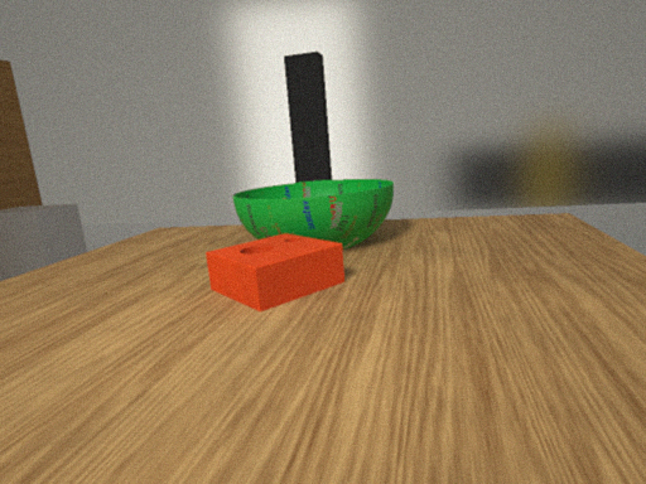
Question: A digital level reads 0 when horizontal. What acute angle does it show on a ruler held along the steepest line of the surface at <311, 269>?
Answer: 90°

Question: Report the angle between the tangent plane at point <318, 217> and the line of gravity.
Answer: 14°

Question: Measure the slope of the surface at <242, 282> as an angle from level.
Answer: 90°

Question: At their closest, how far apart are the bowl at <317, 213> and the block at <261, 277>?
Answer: 0.5 inches

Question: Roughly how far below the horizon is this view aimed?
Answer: 13°

